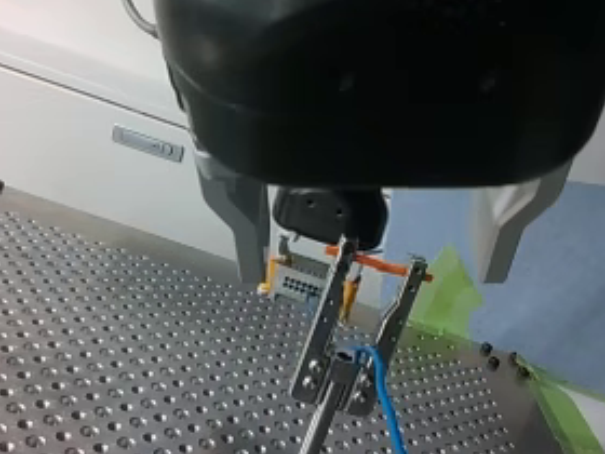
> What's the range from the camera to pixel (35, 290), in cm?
47.3 cm
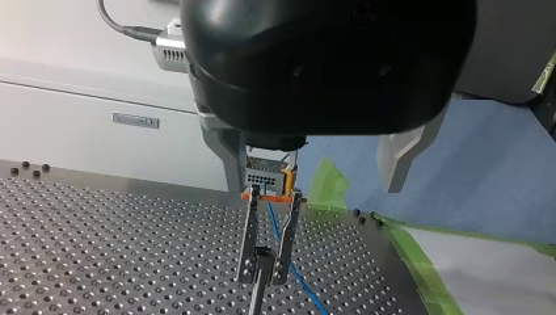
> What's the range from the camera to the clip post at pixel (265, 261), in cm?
24.7 cm
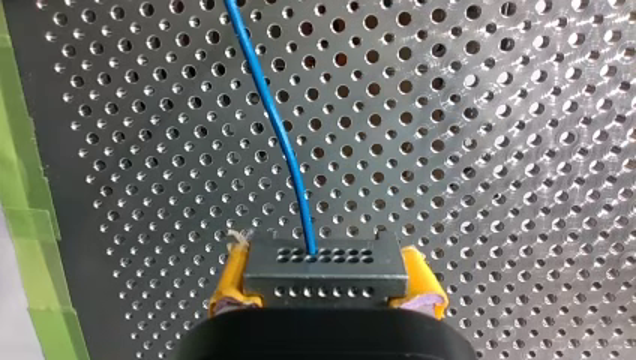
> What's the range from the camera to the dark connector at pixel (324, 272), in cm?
12.2 cm
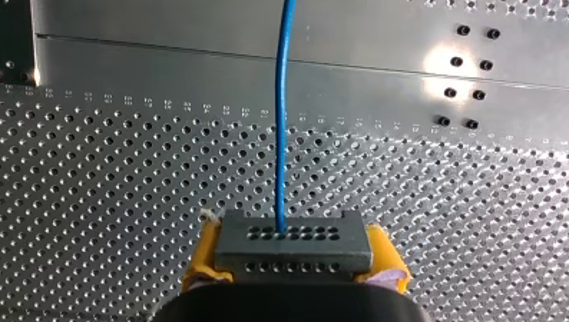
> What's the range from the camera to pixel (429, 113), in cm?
44.9 cm
